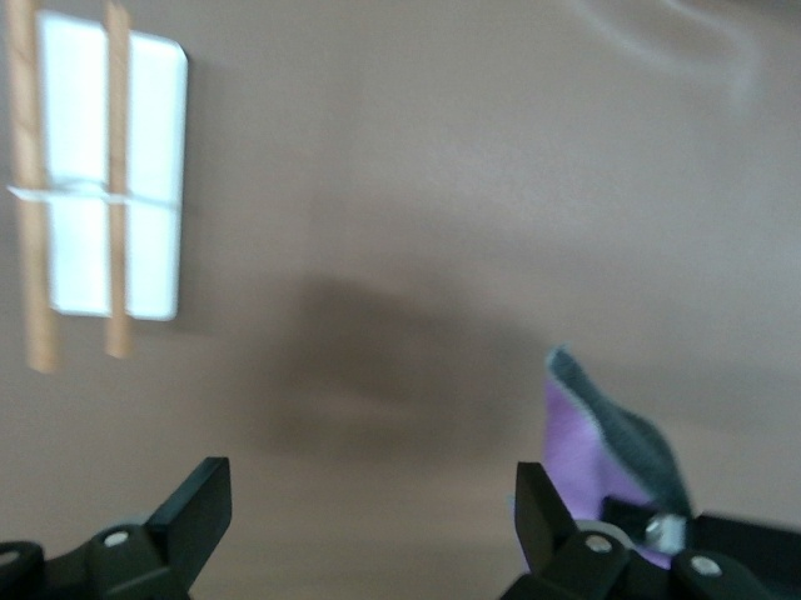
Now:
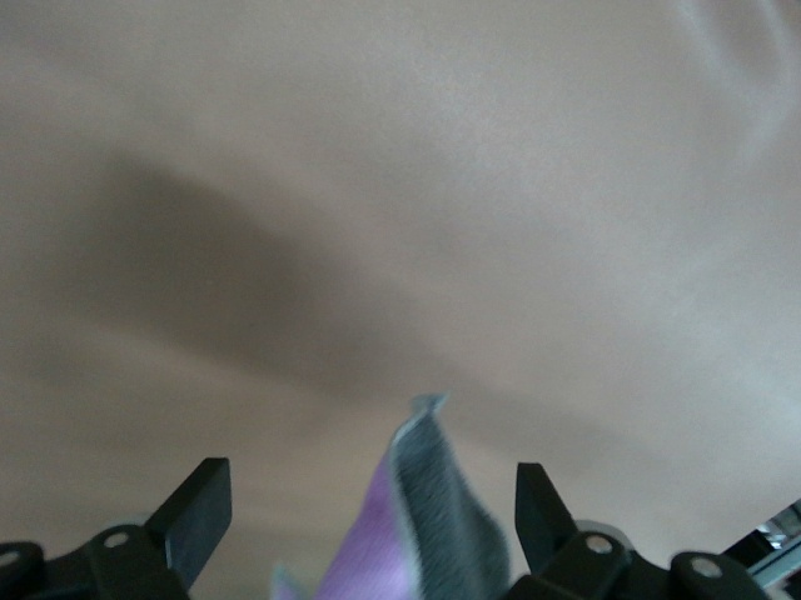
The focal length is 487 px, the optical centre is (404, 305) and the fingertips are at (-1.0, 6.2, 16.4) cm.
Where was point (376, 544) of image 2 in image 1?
[564, 419]
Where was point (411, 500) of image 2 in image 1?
[575, 388]
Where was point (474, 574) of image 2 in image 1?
[638, 437]
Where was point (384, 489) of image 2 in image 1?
[554, 389]
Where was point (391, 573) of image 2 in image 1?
[581, 430]
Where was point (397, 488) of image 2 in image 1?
[562, 384]
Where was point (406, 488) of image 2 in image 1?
[568, 384]
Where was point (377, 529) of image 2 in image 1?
[561, 411]
